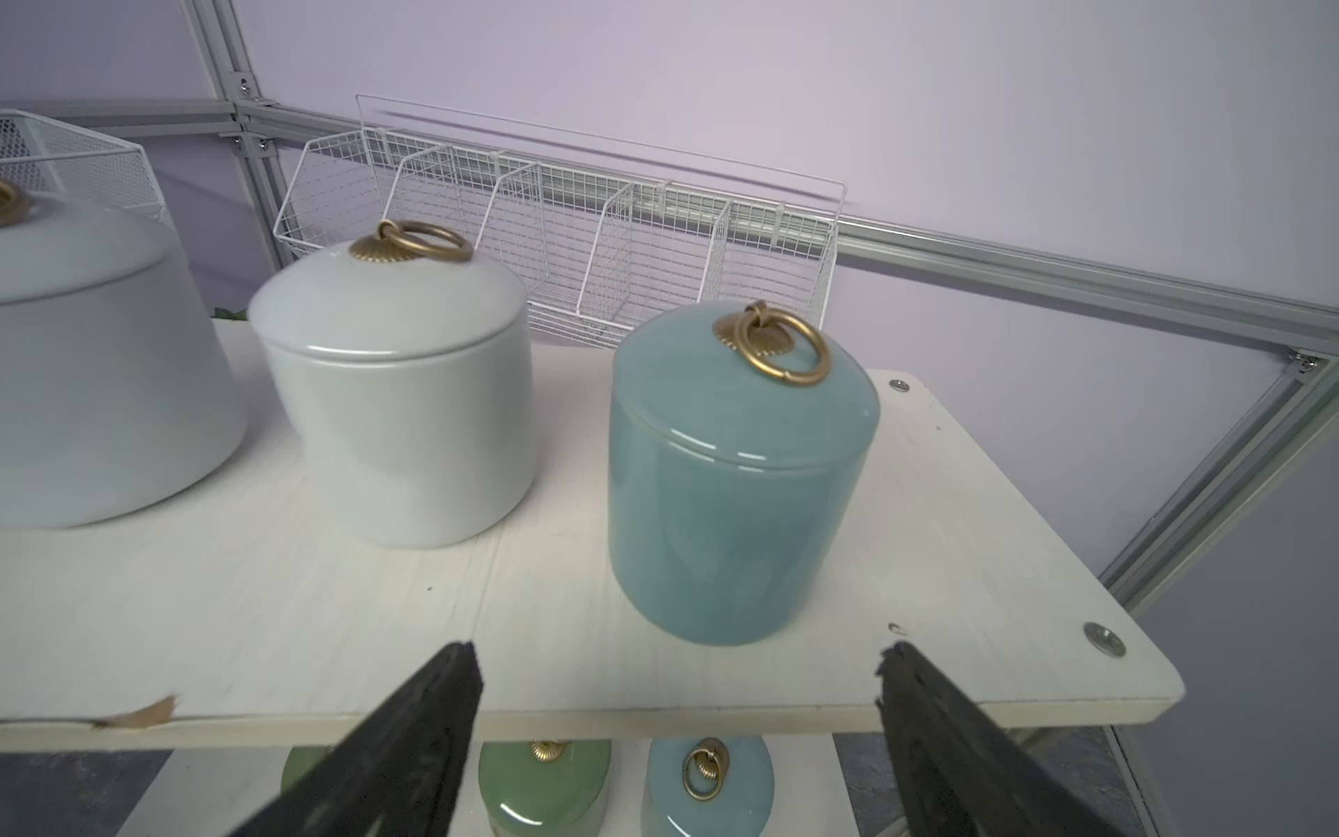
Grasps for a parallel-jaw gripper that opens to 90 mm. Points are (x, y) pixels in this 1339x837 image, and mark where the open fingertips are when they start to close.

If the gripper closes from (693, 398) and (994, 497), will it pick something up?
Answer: No

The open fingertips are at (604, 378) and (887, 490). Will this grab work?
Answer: Yes

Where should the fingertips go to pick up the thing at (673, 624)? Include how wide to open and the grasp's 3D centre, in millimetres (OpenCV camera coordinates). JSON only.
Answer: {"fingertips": [[607, 375], [887, 497]], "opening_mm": 88, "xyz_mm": [17, 6, 137]}

